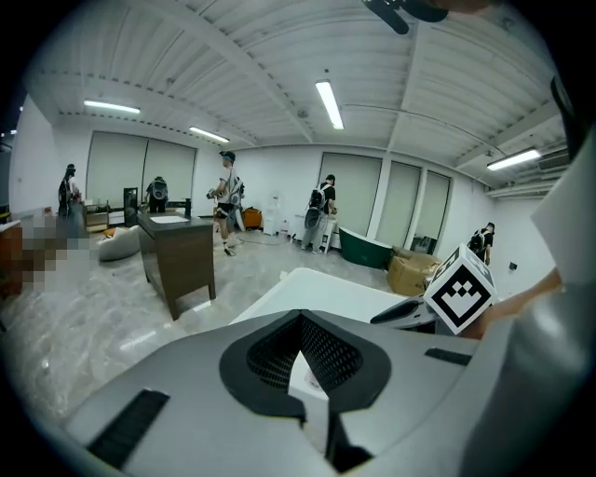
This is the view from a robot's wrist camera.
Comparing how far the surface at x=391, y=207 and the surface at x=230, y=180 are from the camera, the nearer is the surface at x=230, y=180.
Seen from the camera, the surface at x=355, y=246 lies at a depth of 2.93 m.
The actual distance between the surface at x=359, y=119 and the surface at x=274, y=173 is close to 2.76 m.
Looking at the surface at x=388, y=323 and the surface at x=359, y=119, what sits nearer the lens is the surface at x=388, y=323.
